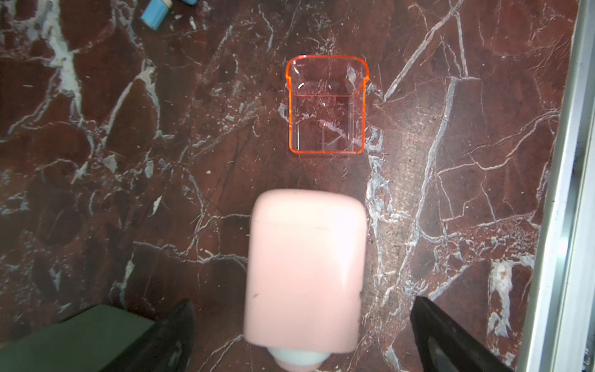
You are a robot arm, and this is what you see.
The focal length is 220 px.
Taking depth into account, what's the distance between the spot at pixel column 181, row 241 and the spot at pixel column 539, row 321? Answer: 28.0 cm
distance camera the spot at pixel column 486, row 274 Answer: 16.9 cm
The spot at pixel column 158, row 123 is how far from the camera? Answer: 18.4 cm
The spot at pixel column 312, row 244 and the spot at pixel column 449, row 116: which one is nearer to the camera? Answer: the spot at pixel column 312, row 244
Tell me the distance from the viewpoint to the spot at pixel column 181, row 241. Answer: 17.9 cm
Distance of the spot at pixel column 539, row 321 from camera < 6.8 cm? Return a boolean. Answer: false
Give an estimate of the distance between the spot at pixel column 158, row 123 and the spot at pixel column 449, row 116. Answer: 23.6 cm
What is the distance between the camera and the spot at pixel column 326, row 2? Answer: 18.3 cm
